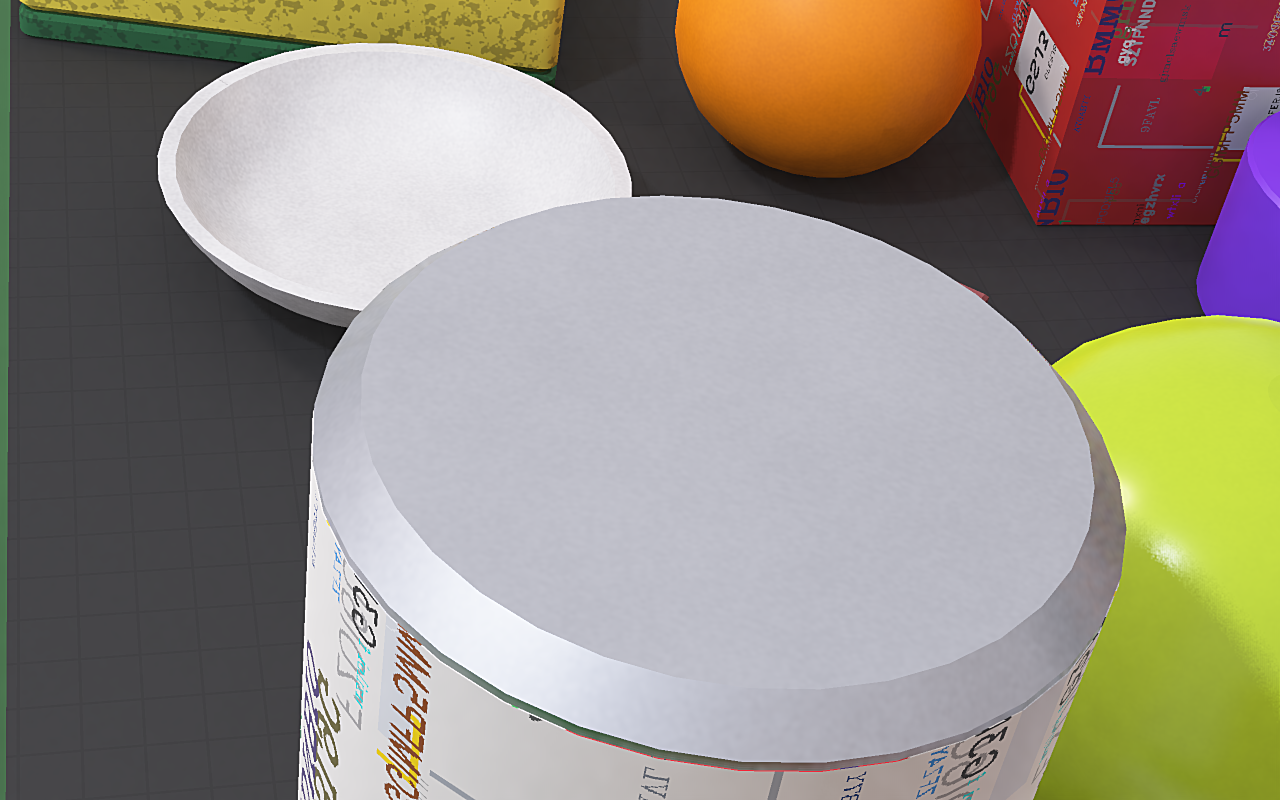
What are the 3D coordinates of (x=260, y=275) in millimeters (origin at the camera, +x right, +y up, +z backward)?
(-62, 20, -338)

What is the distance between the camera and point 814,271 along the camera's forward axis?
20.3 centimetres

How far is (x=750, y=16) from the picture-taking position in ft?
1.25

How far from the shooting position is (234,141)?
0.38 m

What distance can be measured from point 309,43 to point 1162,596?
23.5 cm

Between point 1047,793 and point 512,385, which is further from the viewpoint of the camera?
point 1047,793

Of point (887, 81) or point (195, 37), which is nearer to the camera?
point (887, 81)

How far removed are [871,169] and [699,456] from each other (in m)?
0.23

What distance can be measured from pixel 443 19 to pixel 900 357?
23.7 centimetres

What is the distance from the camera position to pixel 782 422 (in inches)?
7.29

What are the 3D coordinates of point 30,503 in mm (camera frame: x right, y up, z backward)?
(-94, -16, -318)

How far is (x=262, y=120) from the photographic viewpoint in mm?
385

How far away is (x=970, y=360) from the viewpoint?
0.20 m

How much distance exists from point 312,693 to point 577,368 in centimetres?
3.9

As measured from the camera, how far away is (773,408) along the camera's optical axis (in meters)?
0.19

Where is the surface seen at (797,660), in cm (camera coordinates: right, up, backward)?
(1.2, -2.1, -16.3)

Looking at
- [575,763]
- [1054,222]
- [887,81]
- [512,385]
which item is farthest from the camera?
[1054,222]

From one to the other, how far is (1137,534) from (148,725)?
5.42 inches

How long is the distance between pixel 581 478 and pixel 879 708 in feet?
0.11

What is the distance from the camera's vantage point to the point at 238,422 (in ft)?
1.11

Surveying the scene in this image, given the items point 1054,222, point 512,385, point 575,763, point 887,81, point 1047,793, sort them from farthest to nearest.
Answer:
1. point 1054,222
2. point 887,81
3. point 1047,793
4. point 512,385
5. point 575,763

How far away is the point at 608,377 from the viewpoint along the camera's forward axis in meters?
0.19
